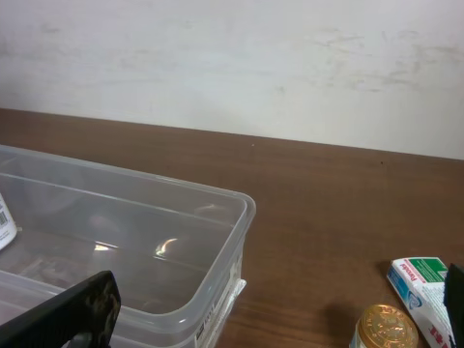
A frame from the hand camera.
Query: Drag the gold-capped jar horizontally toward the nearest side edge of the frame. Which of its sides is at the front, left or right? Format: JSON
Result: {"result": "right"}
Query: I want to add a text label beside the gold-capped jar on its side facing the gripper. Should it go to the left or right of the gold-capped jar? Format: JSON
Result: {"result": "left"}
